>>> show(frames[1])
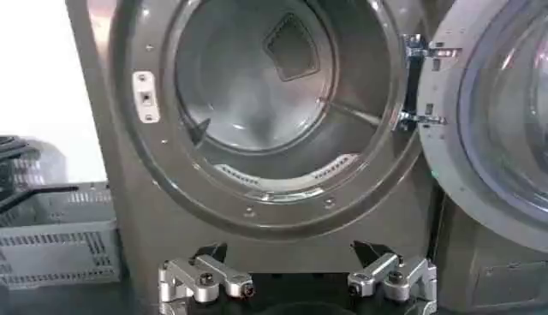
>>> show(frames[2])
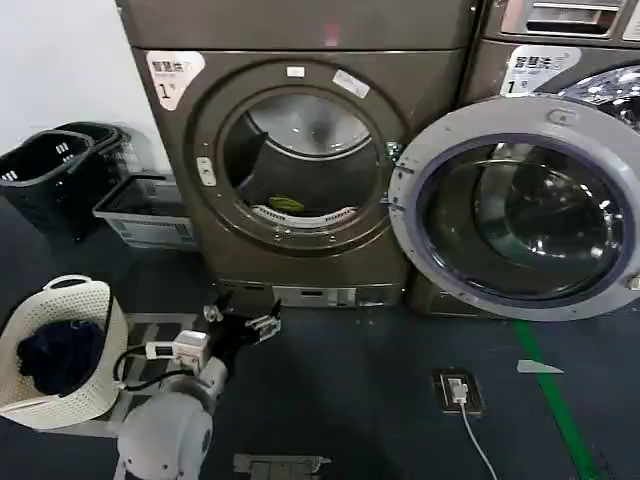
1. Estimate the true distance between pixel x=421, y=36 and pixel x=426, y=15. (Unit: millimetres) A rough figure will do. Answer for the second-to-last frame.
22 mm
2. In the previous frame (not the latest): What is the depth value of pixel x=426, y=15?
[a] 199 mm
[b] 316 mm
[b] 316 mm
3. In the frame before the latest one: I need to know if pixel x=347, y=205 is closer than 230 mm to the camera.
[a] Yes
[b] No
[b] No
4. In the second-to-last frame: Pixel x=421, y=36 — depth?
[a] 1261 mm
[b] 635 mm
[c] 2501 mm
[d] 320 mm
[d] 320 mm
